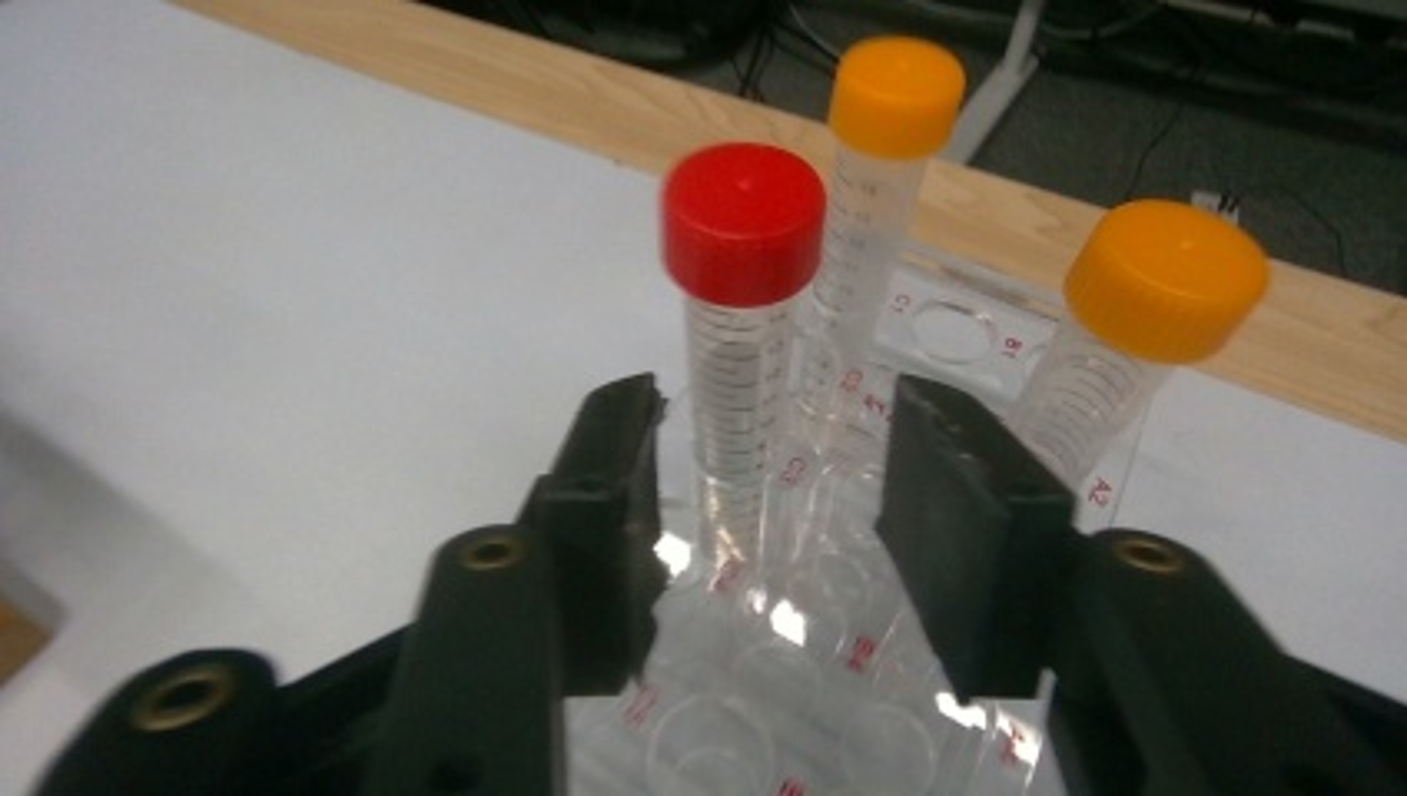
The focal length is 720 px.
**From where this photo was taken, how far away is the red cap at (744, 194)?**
about 8.8 centimetres

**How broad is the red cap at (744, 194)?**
about 1.9 centimetres

